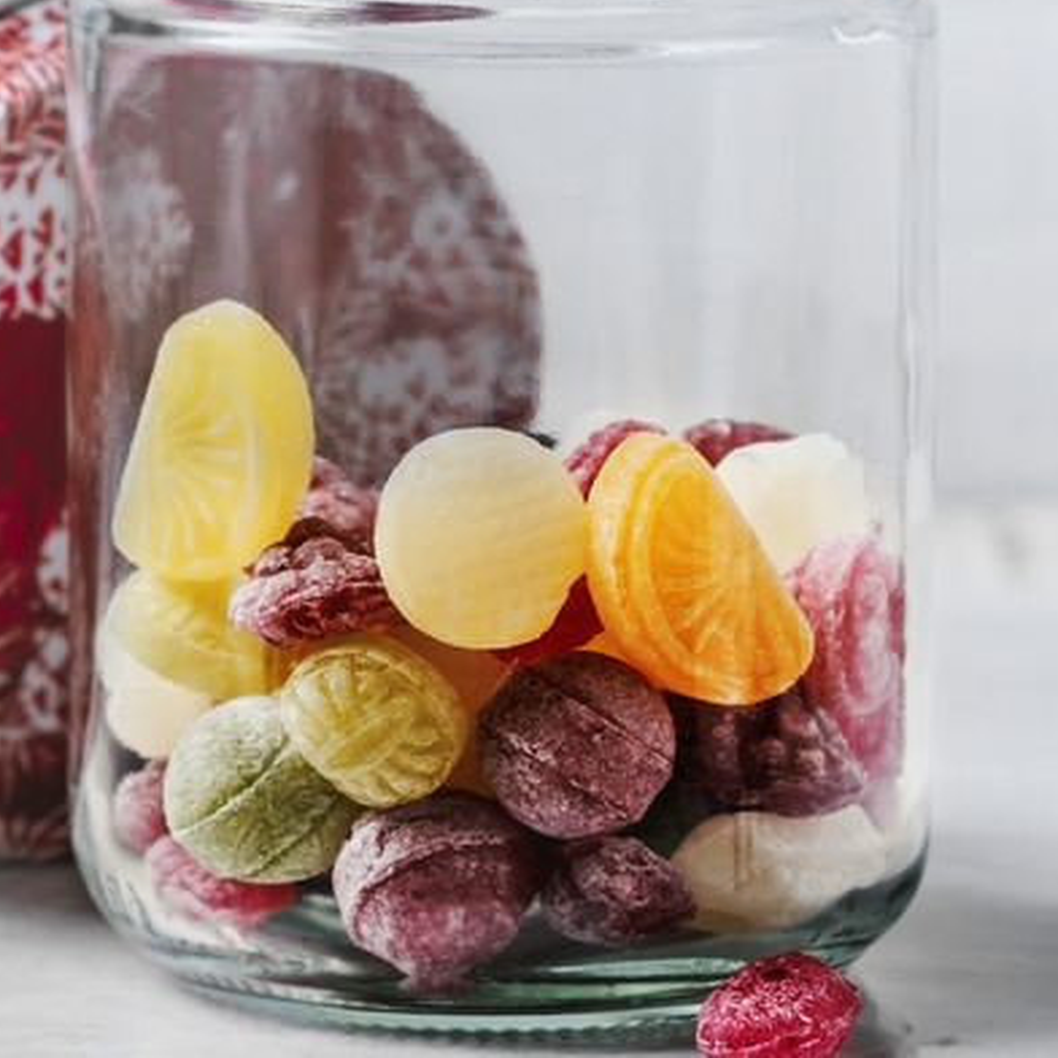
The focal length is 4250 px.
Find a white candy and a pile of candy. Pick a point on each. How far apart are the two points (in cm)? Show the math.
White candy: at (778, 867), depth ~ 37.4 cm
Pile of candy: at (492, 670), depth ~ 36.5 cm
Gap in the image plane ~ 3.1 cm
Depth gap = 37.4 - 36.5 = 0.9 cm
Total distance = sqrt(gap in the image plane**2 + depth gap**2) = sqrt(3.1**2 + 0.9**2) = 3.2 cm
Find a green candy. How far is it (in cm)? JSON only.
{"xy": [252, 797], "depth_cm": 36.6}
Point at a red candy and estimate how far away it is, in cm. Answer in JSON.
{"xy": [856, 643], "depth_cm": 38.0}
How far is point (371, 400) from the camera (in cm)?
40.0
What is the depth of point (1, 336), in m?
0.42
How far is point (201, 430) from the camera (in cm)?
37.7
